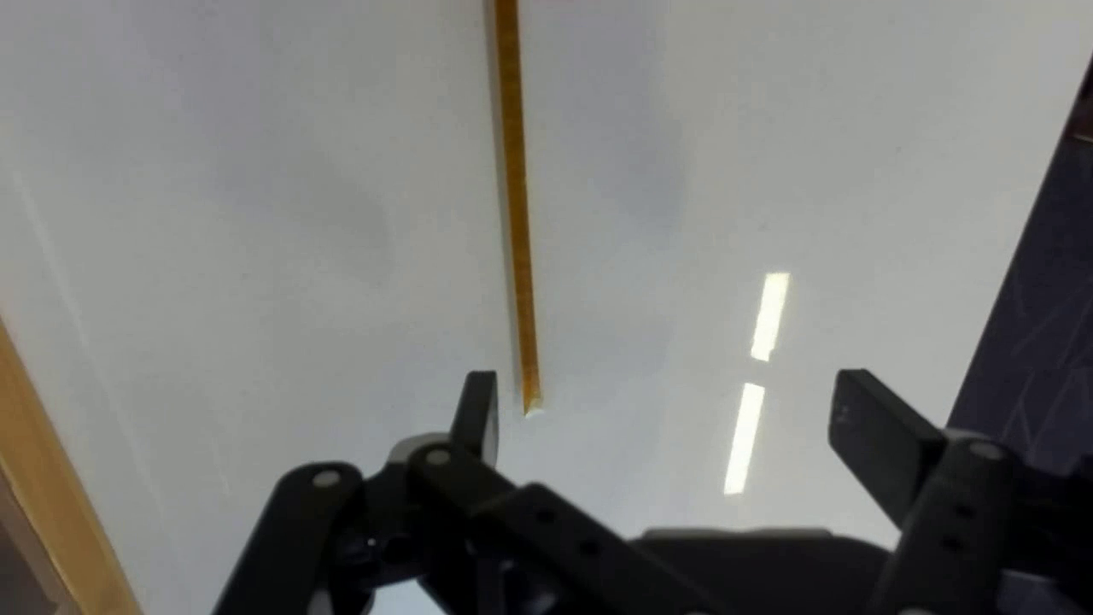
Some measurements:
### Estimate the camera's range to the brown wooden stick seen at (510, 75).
6.3 in

